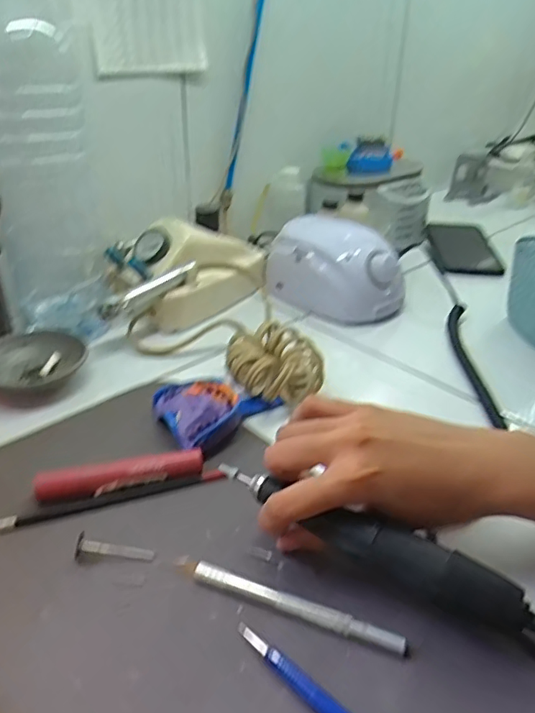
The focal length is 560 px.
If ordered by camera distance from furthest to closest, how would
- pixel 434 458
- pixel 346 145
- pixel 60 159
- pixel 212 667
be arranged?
pixel 346 145, pixel 60 159, pixel 434 458, pixel 212 667

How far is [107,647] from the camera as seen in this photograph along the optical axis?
28.0 cm

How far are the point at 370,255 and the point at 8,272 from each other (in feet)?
1.136

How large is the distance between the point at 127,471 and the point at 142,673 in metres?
0.127

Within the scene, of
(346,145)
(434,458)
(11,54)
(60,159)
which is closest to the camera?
(434,458)

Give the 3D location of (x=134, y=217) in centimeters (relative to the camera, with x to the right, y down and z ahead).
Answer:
(-14.9, -15.5, 62.0)

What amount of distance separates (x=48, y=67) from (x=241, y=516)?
0.360 metres

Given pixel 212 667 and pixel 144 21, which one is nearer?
pixel 212 667

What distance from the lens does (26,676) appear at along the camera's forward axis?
262 mm

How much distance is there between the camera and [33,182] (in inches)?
18.31

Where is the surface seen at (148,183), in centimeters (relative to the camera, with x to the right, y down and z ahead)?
(-13.3, -19.4, 62.3)

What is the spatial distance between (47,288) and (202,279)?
0.486ft

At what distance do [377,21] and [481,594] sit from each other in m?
0.878

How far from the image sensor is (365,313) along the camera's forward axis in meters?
0.574

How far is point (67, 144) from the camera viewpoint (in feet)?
1.533

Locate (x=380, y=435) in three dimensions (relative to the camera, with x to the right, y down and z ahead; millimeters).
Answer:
(61, 42, 298)

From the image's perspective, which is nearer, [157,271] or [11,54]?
[11,54]

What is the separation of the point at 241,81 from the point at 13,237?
31.1 centimetres

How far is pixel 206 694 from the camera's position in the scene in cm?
25.9

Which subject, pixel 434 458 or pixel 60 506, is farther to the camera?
pixel 60 506

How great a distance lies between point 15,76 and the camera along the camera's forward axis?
1.377 ft

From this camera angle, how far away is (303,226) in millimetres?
629

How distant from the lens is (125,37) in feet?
1.773
